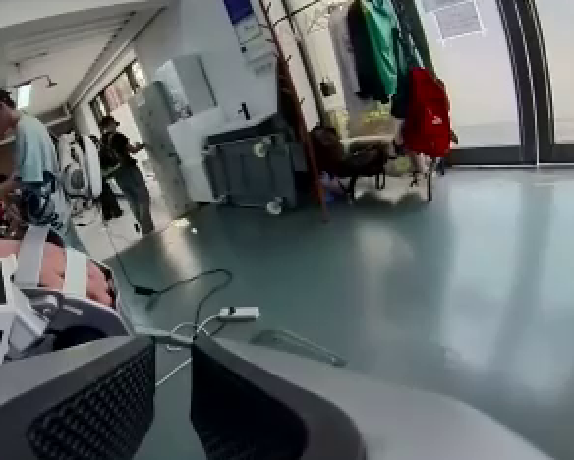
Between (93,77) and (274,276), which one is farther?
(93,77)

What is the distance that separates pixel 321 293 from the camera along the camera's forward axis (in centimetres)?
153.8

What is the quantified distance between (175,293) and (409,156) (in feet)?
5.905

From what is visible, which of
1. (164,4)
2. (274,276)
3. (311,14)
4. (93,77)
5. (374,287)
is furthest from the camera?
(93,77)

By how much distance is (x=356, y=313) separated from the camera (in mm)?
1372

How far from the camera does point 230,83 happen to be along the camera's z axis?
2.784 m

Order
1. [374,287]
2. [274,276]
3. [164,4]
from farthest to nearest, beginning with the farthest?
[164,4]
[274,276]
[374,287]

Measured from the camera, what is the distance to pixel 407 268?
5.106 feet

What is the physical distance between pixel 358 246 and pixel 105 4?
2894 mm

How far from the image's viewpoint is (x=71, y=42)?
2.631 meters

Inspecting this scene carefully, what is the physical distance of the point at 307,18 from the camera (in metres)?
2.244

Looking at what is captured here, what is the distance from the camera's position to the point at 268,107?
8.873ft

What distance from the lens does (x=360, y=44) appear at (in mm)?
1732

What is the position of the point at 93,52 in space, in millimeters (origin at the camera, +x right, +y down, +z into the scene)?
(-2691, -2675, 3264)

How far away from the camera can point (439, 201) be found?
2.042 metres

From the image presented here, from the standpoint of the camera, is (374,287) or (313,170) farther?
(313,170)

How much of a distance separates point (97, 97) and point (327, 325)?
16.424ft

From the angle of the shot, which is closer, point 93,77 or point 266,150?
point 266,150

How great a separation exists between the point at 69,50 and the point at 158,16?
4.553 ft

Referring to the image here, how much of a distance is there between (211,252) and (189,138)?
1.415m

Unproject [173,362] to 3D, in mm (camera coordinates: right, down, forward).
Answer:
(-483, 630, 1262)

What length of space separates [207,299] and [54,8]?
266.7 cm

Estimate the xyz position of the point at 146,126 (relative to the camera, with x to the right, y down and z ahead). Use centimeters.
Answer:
(-169.9, -130.4, 327.6)
